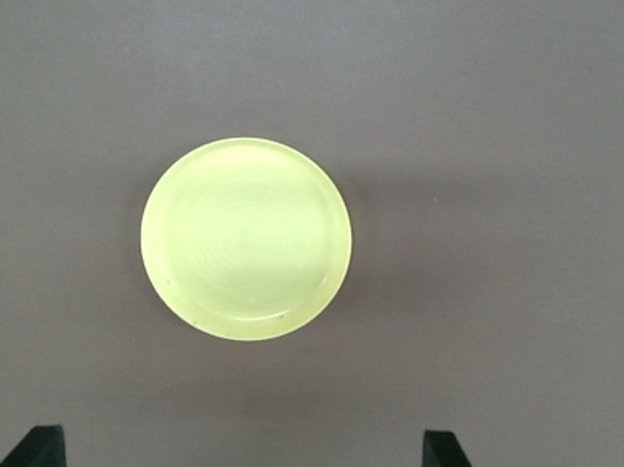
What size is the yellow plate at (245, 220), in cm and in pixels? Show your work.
Physical span ≈ 18.3 cm
Opposite edges: (141, 238), (350, 238)
Apparent span = 350 − 141 = 209 px
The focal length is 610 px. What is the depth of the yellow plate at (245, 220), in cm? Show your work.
Depth = focal length × physical span / apparent span = 610 × 18.3 / 209 = 53.4 cm
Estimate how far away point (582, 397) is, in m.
0.576
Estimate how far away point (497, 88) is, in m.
0.510
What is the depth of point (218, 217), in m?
0.537
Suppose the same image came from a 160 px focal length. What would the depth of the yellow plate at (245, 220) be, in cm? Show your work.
Depth = focal length × physical span / apparent span = 160 × 18.3 / 209 = 14.0 cm
